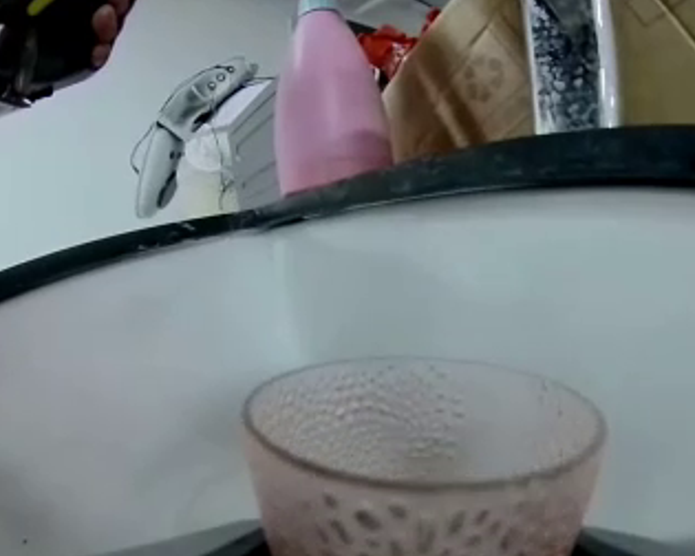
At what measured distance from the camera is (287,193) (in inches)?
9.37

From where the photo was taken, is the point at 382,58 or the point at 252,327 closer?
the point at 252,327

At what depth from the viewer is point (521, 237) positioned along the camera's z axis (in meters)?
0.109

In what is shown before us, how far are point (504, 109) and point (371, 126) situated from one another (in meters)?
0.086

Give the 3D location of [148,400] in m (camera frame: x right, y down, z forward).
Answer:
(-0.135, 0.073, 0.203)

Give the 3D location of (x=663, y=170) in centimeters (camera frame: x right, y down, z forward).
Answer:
(8.1, -3.5, 6.6)

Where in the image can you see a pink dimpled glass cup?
[415,521]

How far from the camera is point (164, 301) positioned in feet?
0.745

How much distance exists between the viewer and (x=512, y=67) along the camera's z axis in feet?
0.607

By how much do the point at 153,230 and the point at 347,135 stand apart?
5.68 inches

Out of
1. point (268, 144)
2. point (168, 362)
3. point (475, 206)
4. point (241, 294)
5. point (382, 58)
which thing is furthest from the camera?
point (268, 144)

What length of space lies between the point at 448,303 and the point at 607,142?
0.086 m

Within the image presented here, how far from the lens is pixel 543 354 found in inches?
4.07

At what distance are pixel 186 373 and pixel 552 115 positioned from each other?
25.6 cm

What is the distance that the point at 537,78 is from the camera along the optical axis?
0.129 metres

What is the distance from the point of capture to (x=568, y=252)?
95 millimetres

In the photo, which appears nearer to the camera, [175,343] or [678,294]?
[678,294]

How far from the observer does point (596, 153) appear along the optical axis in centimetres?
8.0
